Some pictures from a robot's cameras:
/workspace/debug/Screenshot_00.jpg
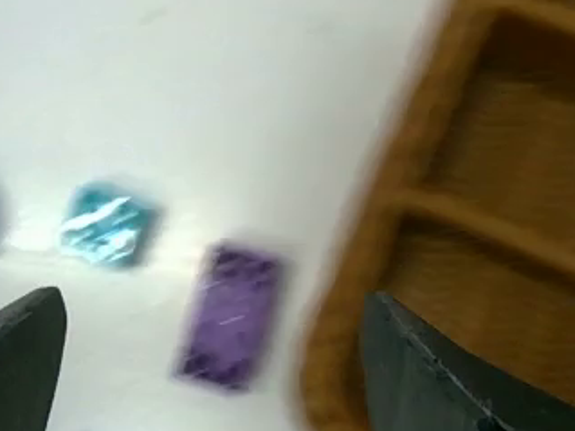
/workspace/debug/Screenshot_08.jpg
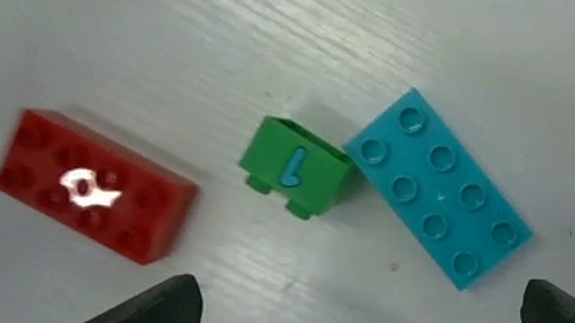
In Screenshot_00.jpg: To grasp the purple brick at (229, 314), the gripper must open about 35 mm.
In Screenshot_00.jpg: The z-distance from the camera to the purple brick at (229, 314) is 310 mm.
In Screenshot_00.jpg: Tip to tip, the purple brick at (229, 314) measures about 62 mm.
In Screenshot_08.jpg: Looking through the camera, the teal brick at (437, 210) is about 211 mm away.
